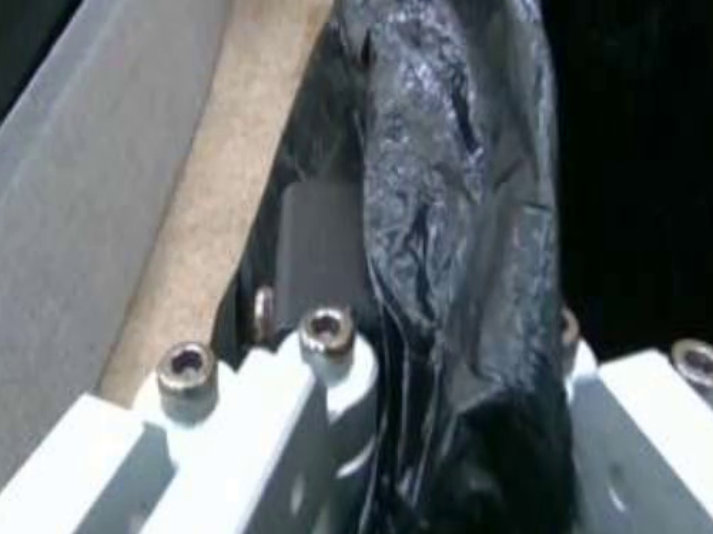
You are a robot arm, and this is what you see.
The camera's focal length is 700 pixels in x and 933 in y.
[request] Is the spot at pixel [39, 259] nearer the camera than the spot at pixel [194, 285], or is it the reverse?
a. the spot at pixel [39, 259]
b. the spot at pixel [194, 285]
[reply] a
[request] Which is more close to camera, the spot at pixel [87, 135] or the spot at pixel [367, 50]?
a. the spot at pixel [367, 50]
b. the spot at pixel [87, 135]
[reply] a
[request] Please tell me the depth of the spot at pixel [178, 524] as seen from the camera.
a. 11.6 cm
b. 7.4 cm
c. 3.0 cm
d. 4.7 cm
[reply] b
[request] Say the depth of the spot at pixel [99, 496].
a. 7.9 cm
b. 4.9 cm
[reply] a
